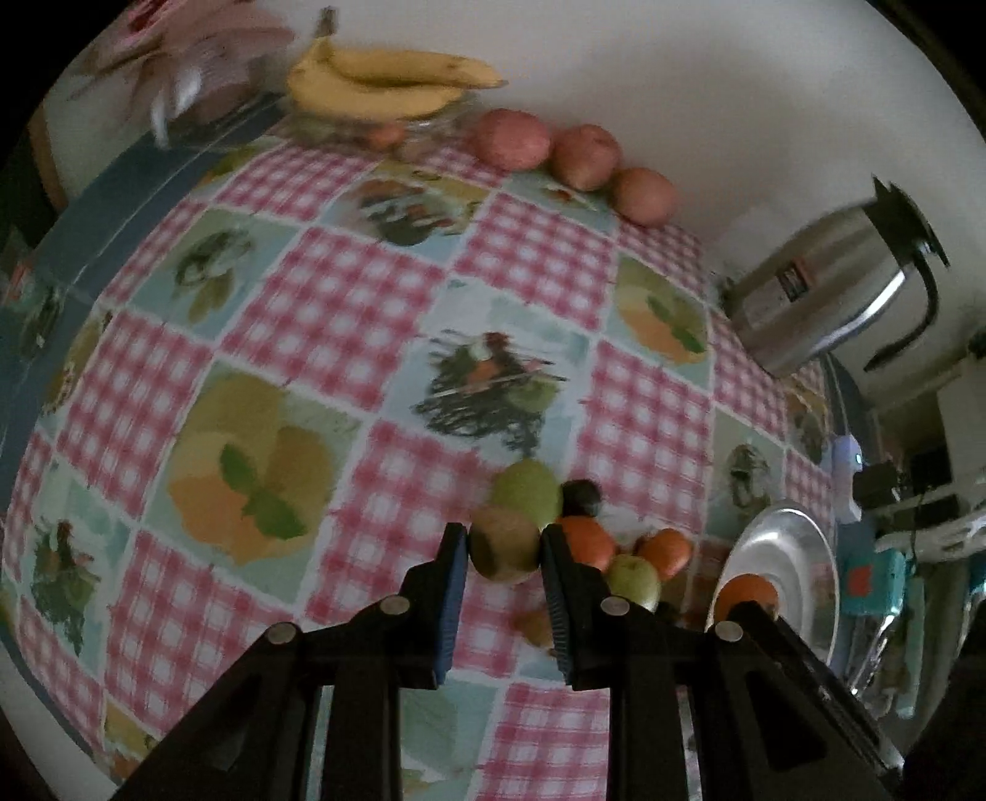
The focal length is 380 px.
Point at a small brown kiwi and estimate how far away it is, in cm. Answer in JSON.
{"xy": [505, 538], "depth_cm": 11.3}
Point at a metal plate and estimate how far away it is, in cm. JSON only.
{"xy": [782, 546], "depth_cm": 27.6}
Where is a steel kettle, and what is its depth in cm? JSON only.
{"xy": [802, 288], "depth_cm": 26.0}
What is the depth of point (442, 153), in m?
0.311
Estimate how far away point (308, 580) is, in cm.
17.5
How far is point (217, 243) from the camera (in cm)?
21.2
